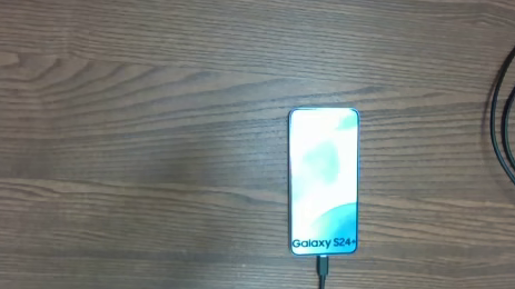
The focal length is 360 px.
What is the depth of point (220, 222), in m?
0.390
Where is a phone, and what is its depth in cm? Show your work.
Pixel: (323, 127)
Endpoints: (324, 108), (324, 253)
Size in pixels = 253 − 108 = 145 px
True size ≈ 15.7 cm
Distance = focal length × true size / size in pixels = 360 × 15.7 / 145 = 39.0 cm
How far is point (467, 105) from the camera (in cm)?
40.9
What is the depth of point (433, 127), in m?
0.407
